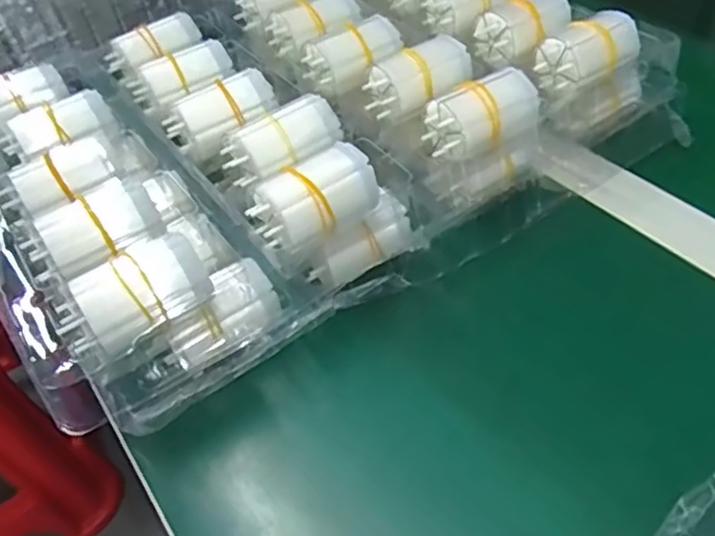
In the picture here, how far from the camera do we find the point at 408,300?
0.348 m

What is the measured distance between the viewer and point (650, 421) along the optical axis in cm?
29.7

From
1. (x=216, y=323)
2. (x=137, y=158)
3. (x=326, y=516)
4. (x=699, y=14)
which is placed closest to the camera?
(x=326, y=516)

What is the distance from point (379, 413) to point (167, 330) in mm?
105

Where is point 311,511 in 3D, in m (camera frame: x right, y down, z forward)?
(-0.020, 0.105, 0.276)

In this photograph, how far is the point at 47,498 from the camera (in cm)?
80.6

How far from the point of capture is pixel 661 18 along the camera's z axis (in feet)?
3.670

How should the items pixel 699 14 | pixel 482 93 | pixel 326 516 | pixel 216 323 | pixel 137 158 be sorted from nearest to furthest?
pixel 326 516 < pixel 216 323 < pixel 482 93 < pixel 137 158 < pixel 699 14

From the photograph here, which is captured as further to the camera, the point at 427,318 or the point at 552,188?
the point at 552,188

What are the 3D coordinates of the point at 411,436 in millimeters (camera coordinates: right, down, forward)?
(25, 77, 295)

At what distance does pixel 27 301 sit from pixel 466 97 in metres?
0.236

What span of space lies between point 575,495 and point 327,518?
0.106m

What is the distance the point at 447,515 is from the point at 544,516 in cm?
4.1

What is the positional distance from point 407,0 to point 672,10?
853mm

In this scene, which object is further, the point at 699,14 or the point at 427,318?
the point at 699,14

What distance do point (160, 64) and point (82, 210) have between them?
5.14 inches

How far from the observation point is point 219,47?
16.11 inches

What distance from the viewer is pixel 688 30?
111.2 centimetres

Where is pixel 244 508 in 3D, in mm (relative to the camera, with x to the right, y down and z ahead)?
(-49, 105, 281)

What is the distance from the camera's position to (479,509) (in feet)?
0.889

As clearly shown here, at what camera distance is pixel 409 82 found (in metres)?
0.369

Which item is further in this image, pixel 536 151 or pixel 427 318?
pixel 536 151

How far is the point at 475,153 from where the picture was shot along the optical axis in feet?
1.131
